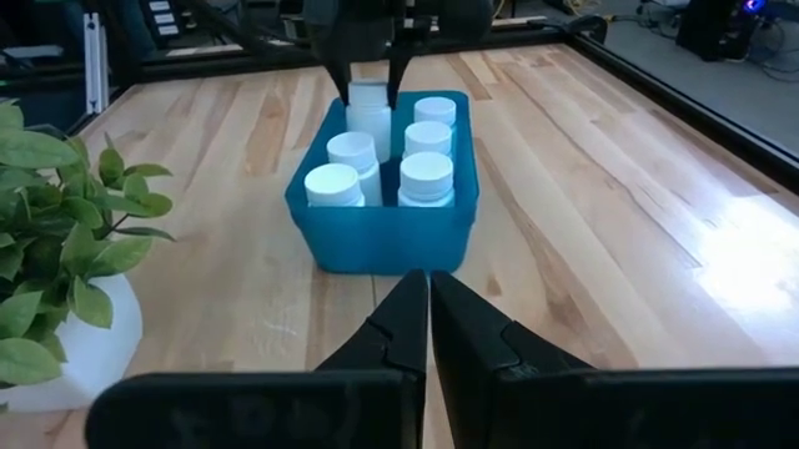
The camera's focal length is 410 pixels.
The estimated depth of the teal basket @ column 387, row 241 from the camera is 27 centimetres.
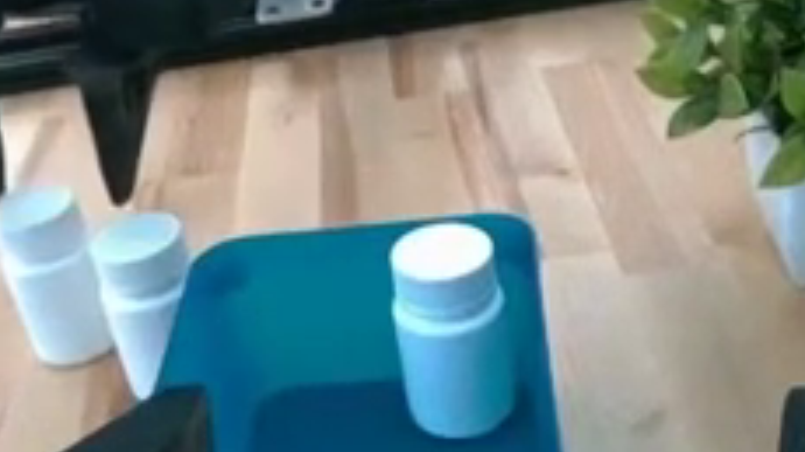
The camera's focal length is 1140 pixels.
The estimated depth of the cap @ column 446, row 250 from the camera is 37 centimetres.
